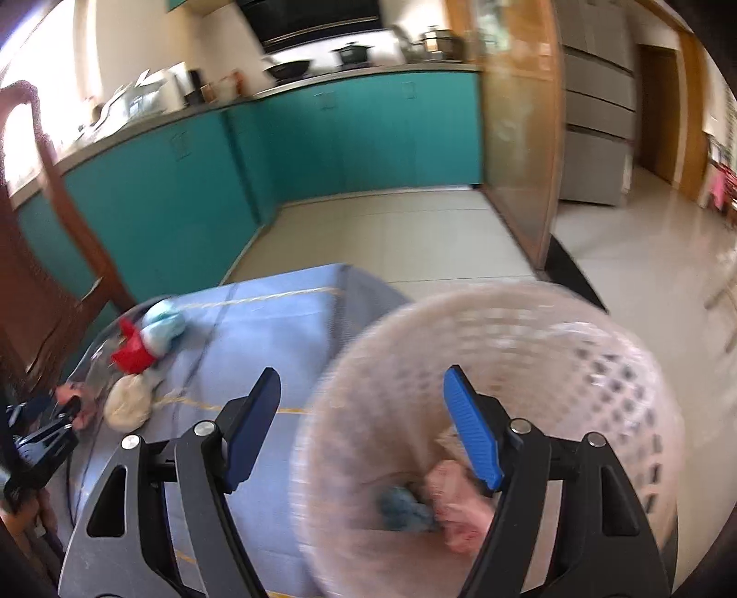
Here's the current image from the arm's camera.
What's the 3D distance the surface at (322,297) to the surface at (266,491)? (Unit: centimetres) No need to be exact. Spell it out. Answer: Twenty-one centimetres.
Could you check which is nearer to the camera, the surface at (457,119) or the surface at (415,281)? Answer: The surface at (415,281).
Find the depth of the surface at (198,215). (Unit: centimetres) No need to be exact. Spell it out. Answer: Ninety-three centimetres.
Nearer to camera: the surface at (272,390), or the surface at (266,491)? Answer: The surface at (272,390).
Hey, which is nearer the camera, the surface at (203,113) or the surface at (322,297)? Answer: The surface at (322,297).
